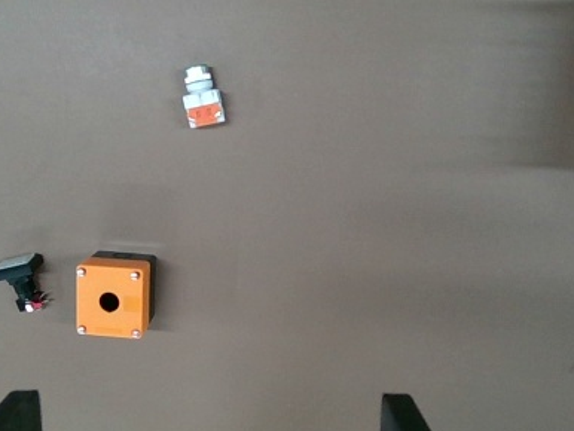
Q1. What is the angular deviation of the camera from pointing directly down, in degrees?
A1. 10

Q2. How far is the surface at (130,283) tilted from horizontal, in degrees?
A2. 2

